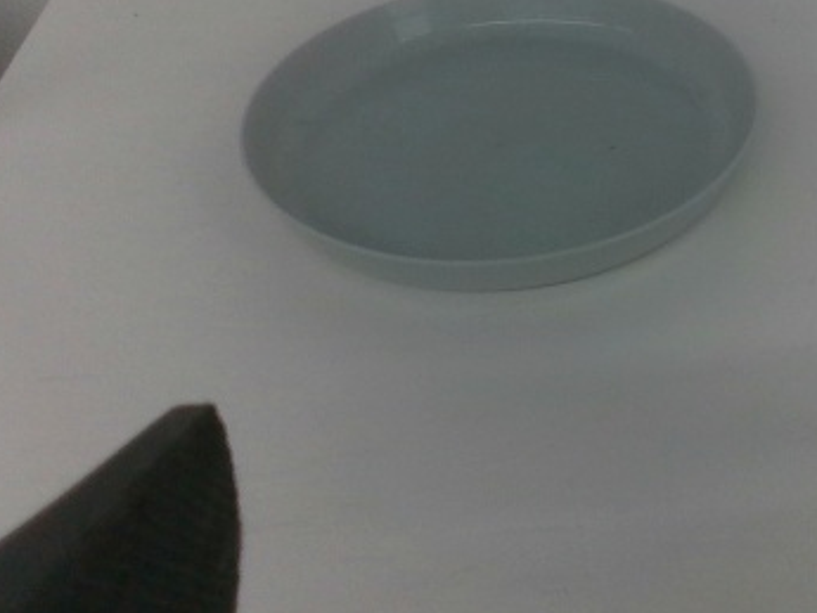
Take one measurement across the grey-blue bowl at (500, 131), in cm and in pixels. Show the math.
Real size ≈ 18.1 cm
Edges: (245, 136), (747, 136)
Size in the image = 747 − 245 = 502 px
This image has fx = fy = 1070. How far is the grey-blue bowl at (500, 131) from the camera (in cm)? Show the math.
Depth = focal length × real size ÷ size in the image = 1070 × 18.1 ÷ 502 = 38.6 cm
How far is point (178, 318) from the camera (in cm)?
33.5
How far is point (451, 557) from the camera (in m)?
0.258
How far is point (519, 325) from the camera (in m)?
0.322
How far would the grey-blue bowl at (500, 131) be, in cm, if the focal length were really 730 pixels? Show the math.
Depth = focal length × real size ÷ size in the image = 730 × 18.1 ÷ 502 = 26.3 cm
